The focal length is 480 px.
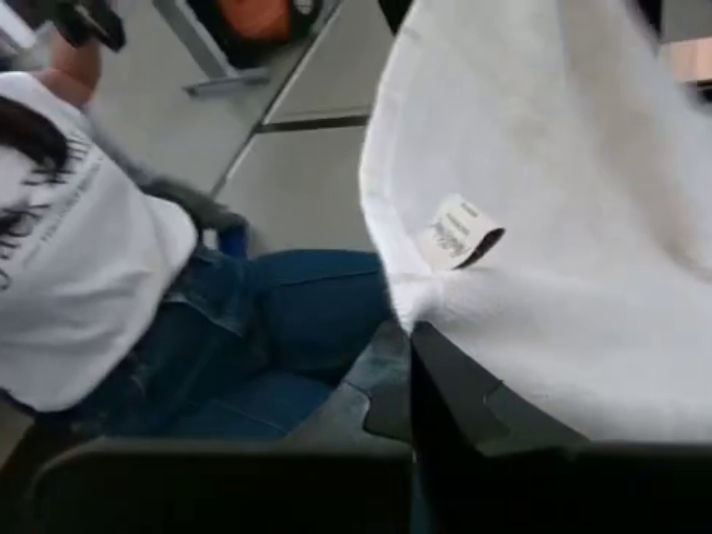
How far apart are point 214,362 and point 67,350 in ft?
0.60

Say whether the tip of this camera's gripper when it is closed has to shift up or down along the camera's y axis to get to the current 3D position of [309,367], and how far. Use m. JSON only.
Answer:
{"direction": "down", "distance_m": 0.130}

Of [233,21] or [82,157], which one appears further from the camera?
[233,21]

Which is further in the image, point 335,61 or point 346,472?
point 335,61

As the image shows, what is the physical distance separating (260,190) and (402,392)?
224.3 cm

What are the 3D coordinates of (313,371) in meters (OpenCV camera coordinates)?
(-0.062, 0.154, 0.708)

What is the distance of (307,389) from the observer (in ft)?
2.20

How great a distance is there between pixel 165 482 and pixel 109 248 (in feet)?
2.15

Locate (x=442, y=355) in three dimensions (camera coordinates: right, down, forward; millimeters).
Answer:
(15, 16, 84)

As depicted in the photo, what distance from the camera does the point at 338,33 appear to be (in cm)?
275.7

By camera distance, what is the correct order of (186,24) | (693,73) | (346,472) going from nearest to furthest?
(346,472) < (693,73) < (186,24)

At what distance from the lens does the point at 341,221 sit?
6.136ft

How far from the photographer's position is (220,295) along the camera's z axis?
2.299 ft

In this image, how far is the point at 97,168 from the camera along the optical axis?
0.61 m

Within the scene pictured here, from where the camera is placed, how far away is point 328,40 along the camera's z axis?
2.77 metres

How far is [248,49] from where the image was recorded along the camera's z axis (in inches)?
112.79

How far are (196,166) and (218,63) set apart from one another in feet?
2.16

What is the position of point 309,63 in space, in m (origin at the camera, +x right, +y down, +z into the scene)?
(-0.266, -1.163, 2.716)

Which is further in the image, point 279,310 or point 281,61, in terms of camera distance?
point 281,61

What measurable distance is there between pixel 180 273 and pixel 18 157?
23.6 cm

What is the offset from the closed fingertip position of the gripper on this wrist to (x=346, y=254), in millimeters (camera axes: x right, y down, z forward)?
(-27, -37, 626)

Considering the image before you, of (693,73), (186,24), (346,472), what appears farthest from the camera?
(186,24)

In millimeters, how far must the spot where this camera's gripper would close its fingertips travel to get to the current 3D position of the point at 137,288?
603

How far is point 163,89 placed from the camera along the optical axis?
3.29m

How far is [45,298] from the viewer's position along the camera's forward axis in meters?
0.57

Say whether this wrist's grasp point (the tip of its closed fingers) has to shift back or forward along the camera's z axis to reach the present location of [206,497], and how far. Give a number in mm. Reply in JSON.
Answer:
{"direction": "back", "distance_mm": 75}
